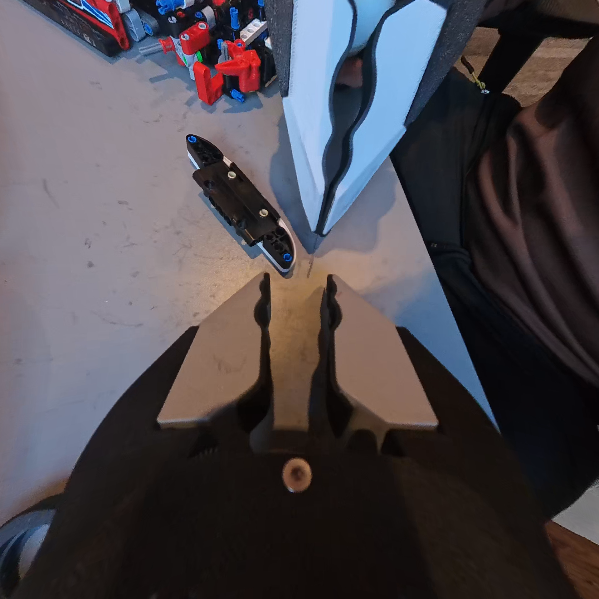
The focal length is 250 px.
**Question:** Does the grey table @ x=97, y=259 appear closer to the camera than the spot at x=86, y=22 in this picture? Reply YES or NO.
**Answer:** YES

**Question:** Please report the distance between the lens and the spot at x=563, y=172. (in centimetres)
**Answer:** Roughly 20.7 cm

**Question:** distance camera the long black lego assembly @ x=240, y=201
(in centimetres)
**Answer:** Roughly 15.3 cm

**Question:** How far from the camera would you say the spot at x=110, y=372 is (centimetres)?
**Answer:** Roughly 13.1 cm

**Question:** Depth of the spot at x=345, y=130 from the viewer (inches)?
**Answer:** Roughly 7.7 in

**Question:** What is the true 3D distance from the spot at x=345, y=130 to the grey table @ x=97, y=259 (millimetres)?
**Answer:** Roughly 194 mm

